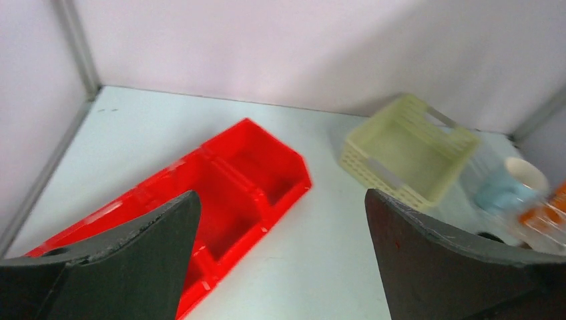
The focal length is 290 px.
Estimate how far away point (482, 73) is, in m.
0.716
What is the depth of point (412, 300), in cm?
9.4
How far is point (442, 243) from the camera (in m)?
0.077
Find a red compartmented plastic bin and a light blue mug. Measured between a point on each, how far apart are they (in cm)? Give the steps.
Red compartmented plastic bin: at (269, 173), depth ≈ 58.1 cm
Light blue mug: at (515, 186), depth ≈ 55.2 cm
Difference in the image plane ≈ 47.9 cm
Depth difference = 58.1 - 55.2 = 2.9 cm
Straight-line distance = √(difference in the image plane² + depth difference²) = √(47.9² + 2.9²) = 48.0 cm
